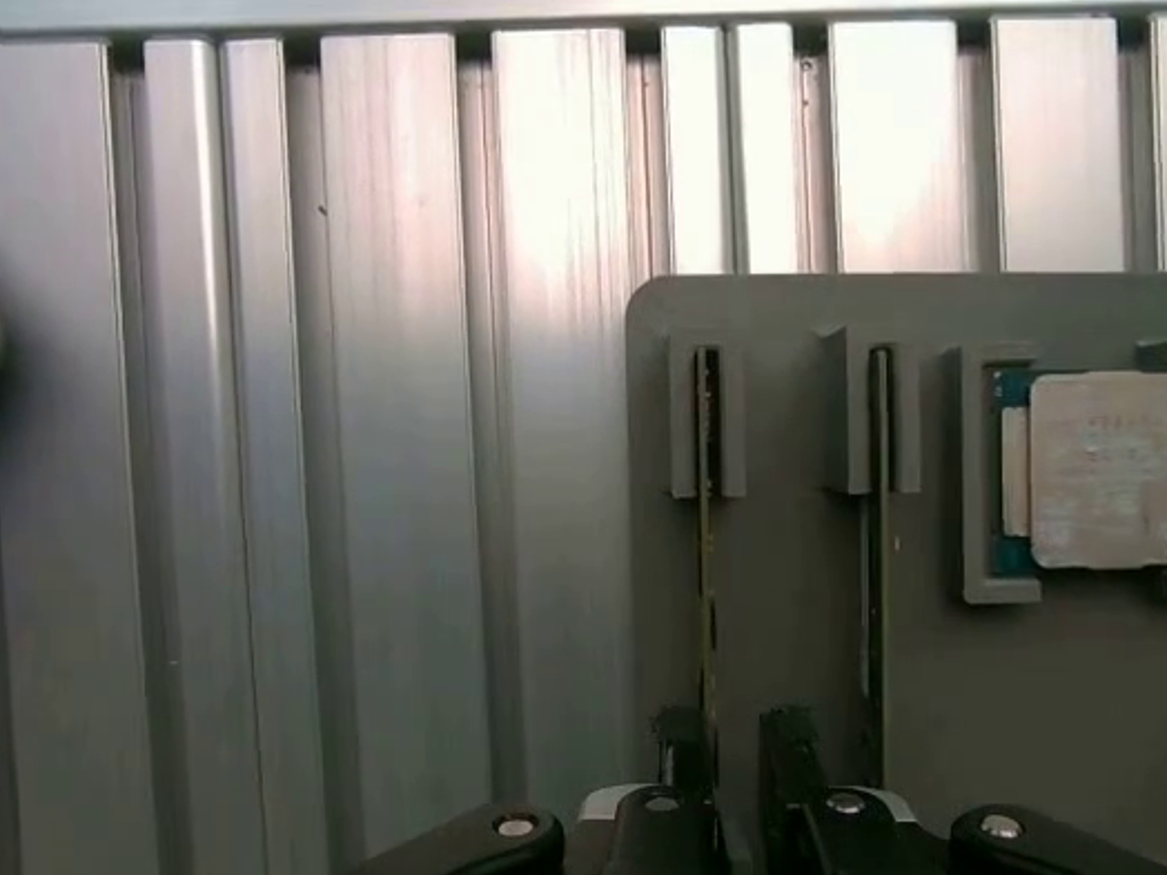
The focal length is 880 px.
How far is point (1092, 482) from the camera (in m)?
0.191
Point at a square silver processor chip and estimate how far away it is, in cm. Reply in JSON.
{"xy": [1116, 453], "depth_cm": 19.1}
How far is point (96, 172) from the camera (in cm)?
20.2
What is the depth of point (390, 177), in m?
0.206
